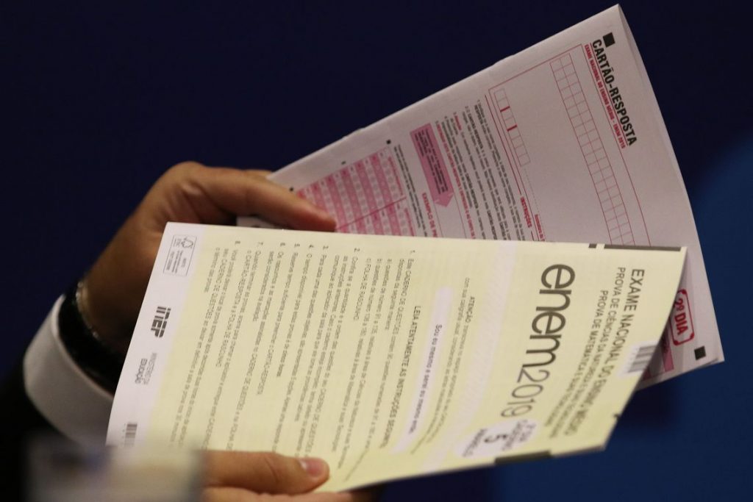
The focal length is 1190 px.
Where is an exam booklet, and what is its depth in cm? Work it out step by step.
Position in the image: (387, 345)
Edges: (126, 359), (659, 336)
Span in the image = √((659 - 126)² + (359 - 336)²) = 533 px
Actual span ≈ 26.0 cm
Distance = focal length · actual span / span in the image = 1190 · 26.0 / 533 = 58.0 cm
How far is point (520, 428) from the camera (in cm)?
52.5
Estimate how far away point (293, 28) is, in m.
0.778
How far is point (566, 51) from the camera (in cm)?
60.6
